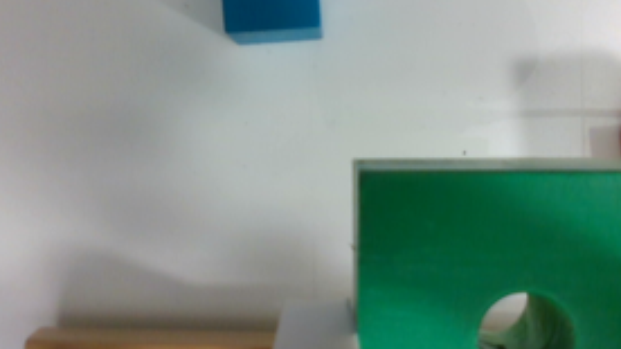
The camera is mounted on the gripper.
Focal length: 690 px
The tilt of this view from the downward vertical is 6°.
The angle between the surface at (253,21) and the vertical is 87°.
